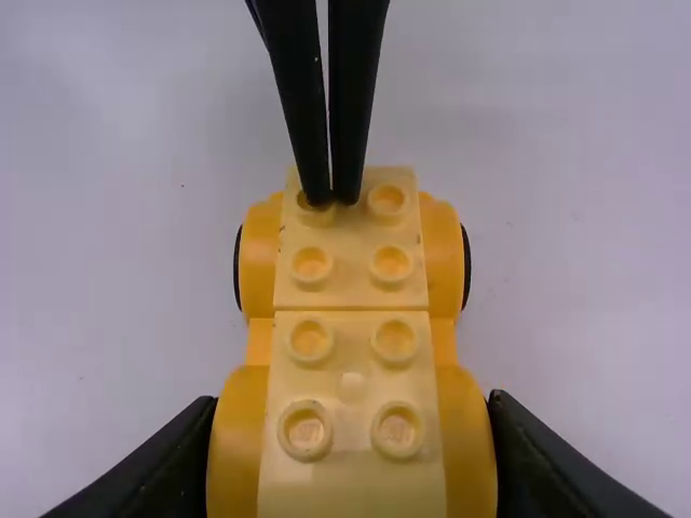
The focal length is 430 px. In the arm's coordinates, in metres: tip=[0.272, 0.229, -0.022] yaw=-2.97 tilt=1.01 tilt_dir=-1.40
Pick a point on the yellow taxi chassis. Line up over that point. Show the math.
Yellow taxi chassis: at (351, 350)
Spot straight below the gripper: (349, 419)
Gap right in the picture ≈ 0.000 m
Gap up in the picture ≈ 0.008 m
Picture right, in the arm's axes = (cos(yaw), sin(yaw)) = (cos(-2.97), sin(-2.97)) = (-0.985, -0.171)
Picture up, in the arm's axes = (-sin(yaw), cos(yaw)) = (0.171, -0.985)
Move = gap right × picture right + gap up × picture up = 0.000 × (-0.985, -0.171) + 0.008 × (0.171, -0.985) = (0.001, -0.008) m
Goal = tip + move = (0.272, 0.229) + (0.001, -0.008) = (0.273, 0.221) m
Distance to move = √(0.001² + (-0.008)²) = 0.008 m
Lined up before moving (within 0.02 m)? 0.008 < 0.02, so yes
